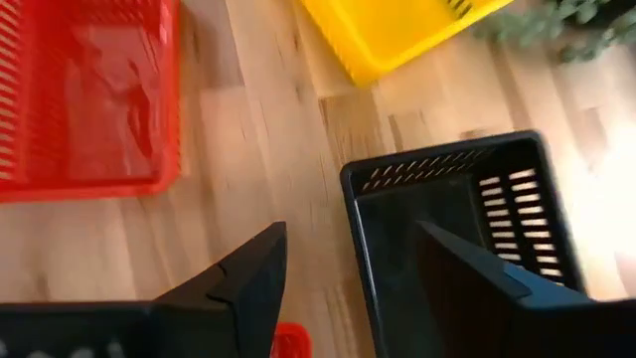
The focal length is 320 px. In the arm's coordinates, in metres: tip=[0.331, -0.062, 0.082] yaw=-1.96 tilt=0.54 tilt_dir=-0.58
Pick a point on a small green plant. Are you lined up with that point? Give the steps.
Small green plant: pixel (522, 29)
Spot straight below the gripper: (322, 234)
Gap right in the picture ≈ 0.139 m
Gap up in the picture ≈ 0.140 m
Picture right, in the arm's axes = (cos(yaw), sin(yaw)) = (cos(-1.96), sin(-1.96)) = (-0.379, -0.925)
Picture up, in the arm's axes = (-sin(yaw), cos(yaw)) = (0.925, -0.379)
Move = gap right · picture right + gap up · picture up = 0.139 · (-0.379, -0.925) + 0.140 · (0.925, -0.379) = (0.077, -0.182) m
New position = tip + move = (0.331, -0.062) + (0.077, -0.182) = (0.408, -0.244) m
Distance to move = √(0.077² + (-0.182)²) = 0.198 m
Lined up (within 0.02 m)? 0.198 ≥ 0.02, so no
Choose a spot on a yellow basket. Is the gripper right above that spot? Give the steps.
Yellow basket: pixel (379, 31)
Spot straight below the gripper: (322, 234)
Gap right in the picture ≈ 0.041 m
Gap up in the picture ≈ 0.141 m
Picture right, in the arm's axes = (cos(yaw), sin(yaw)) = (cos(-1.96), sin(-1.96)) = (-0.379, -0.925)
Picture up, in the arm's axes = (-sin(yaw), cos(yaw)) = (0.925, -0.379)
Move = gap right · picture right + gap up · picture up = 0.041 · (-0.379, -0.925) + 0.141 · (0.925, -0.379) = (0.115, -0.091) m
New position = tip + move = (0.331, -0.062) + (0.115, -0.091) = (0.446, -0.153) m
Distance to move = √(0.115² + (-0.091)²) = 0.147 m
Lined up (within 0.02 m)? 0.147 ≥ 0.02, so no
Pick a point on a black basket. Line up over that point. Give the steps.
Black basket: pixel (471, 185)
Spot straight below the gripper: (322, 234)
Gap right in the picture ≈ 0.103 m
Gap up in the picture ≈ 0.033 m
Picture right, in the arm's axes = (cos(yaw), sin(yaw)) = (cos(-1.96), sin(-1.96)) = (-0.379, -0.925)
Picture up, in the arm's axes = (-sin(yaw), cos(yaw)) = (0.925, -0.379)
Move = gap right · picture right + gap up · picture up = 0.103 · (-0.379, -0.925) + 0.033 · (0.925, -0.379) = (-0.009, -0.108) m
New position = tip + move = (0.331, -0.062) + (-0.009, -0.108) = (0.322, -0.170) m
Distance to move = √((-0.009)² + (-0.108)²) = 0.108 m
Lined up already (within 0.02 m)? 0.108 ≥ 0.02, so no
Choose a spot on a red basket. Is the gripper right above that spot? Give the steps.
Red basket: pixel (89, 70)
Spot straight below the gripper: (322, 234)
Gap right in the picture ≈ -0.144 m
Gap up in the picture ≈ 0.099 m
Picture right, in the arm's axes = (cos(yaw), sin(yaw)) = (cos(-1.96), sin(-1.96)) = (-0.379, -0.925)
Picture up, in the arm's axes = (-sin(yaw), cos(yaw)) = (0.925, -0.379)
Move = gap right · picture right + gap up · picture up = -0.144 · (-0.379, -0.925) + 0.099 · (0.925, -0.379) = (0.146, 0.096) m
New position = tip + move = (0.331, -0.062) + (0.146, 0.096) = (0.477, 0.034) m
Distance to move = √(0.146² + 0.096²) = 0.175 m
Lined up (within 0.02 m)? 0.175 ≥ 0.02, so no
